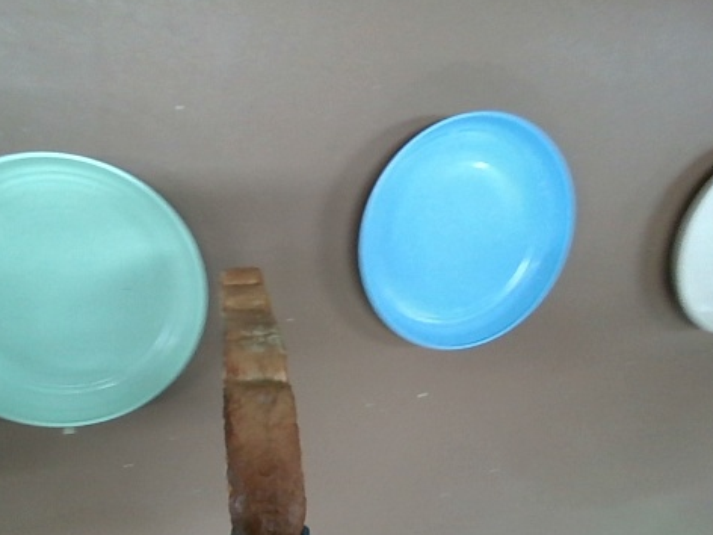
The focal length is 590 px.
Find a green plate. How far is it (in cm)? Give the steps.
Position in the image: (50, 278)
Edge pixels: (50, 153), (50, 425)
Apparent size = 425 - 153 = 272 px
Real size ≈ 19.8 cm
Depth = focal length · real size / apparent size = 590 · 19.8 / 272 = 42.9 cm
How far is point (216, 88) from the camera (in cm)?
40.6
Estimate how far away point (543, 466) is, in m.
0.64
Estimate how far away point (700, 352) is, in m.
0.65
